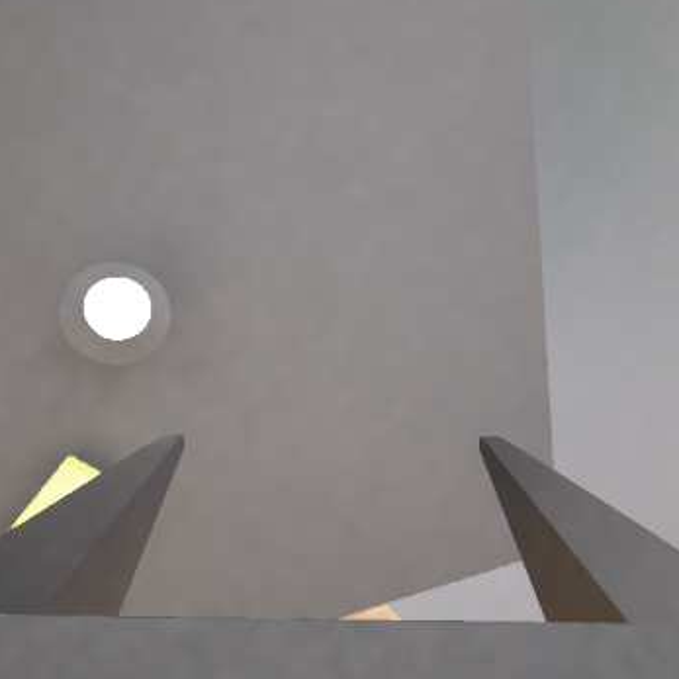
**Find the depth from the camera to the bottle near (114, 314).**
23.0 cm

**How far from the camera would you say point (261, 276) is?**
38.7 cm

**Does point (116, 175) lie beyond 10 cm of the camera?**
yep

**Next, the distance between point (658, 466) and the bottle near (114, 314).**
185.0 cm

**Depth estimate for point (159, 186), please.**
35.4 cm

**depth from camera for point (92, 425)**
33.1 cm

